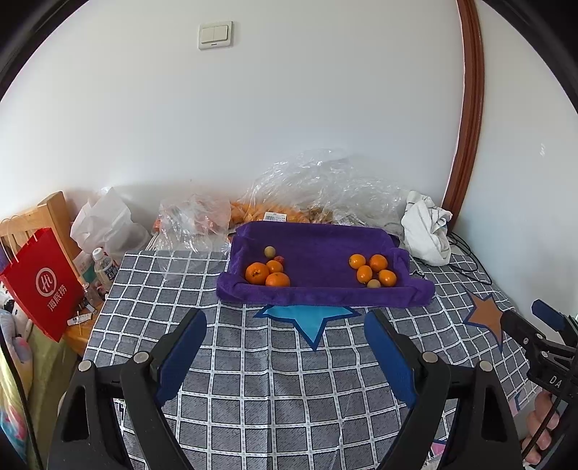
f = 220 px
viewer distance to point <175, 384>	69 millimetres
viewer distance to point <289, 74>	431 millimetres
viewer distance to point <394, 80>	431 millimetres
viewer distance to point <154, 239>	503 millimetres
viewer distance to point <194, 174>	568 millimetres
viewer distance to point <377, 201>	580 millimetres
